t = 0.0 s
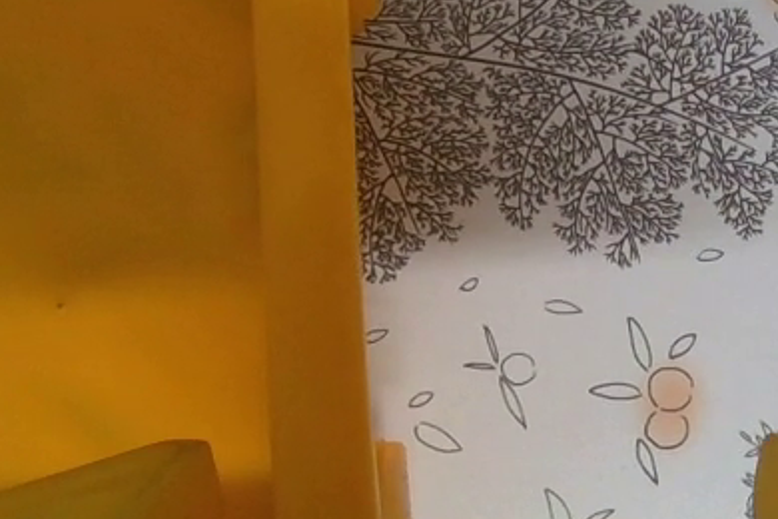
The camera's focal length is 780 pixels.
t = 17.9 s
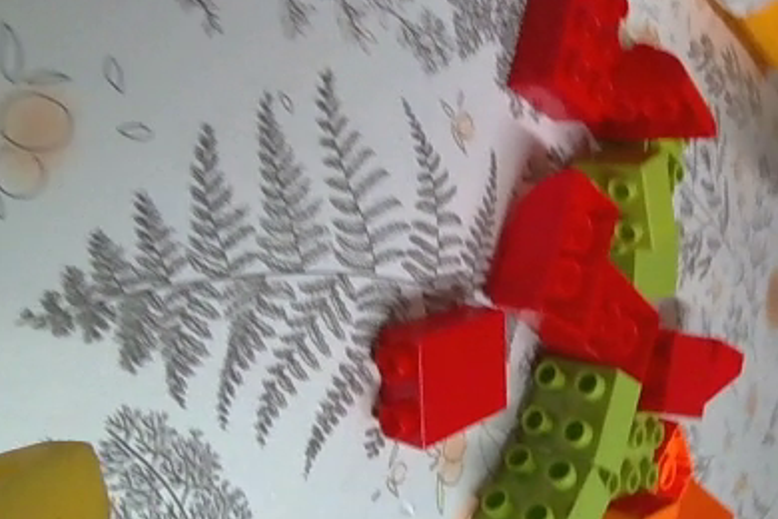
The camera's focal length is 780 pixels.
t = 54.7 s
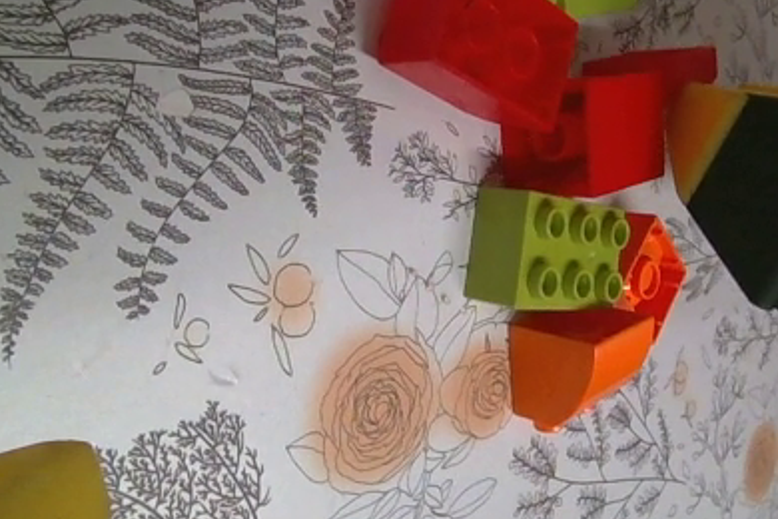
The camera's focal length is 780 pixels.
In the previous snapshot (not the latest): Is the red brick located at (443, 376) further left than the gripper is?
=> Yes
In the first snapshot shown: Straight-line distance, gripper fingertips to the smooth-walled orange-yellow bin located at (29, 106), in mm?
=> It's 117 millimeters.
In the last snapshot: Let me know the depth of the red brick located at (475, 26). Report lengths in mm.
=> I'd say 181 millimeters.
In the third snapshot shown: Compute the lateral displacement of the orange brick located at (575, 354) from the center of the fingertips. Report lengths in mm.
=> 26 millimeters right to line up with the orange brick located at (575, 354).
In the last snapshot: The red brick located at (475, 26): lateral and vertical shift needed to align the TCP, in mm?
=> 2 millimeters left and 26 millimeters up in the gripper's frame.
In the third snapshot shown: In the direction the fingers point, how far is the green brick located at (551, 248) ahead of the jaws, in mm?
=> Approximately 117 millimeters.
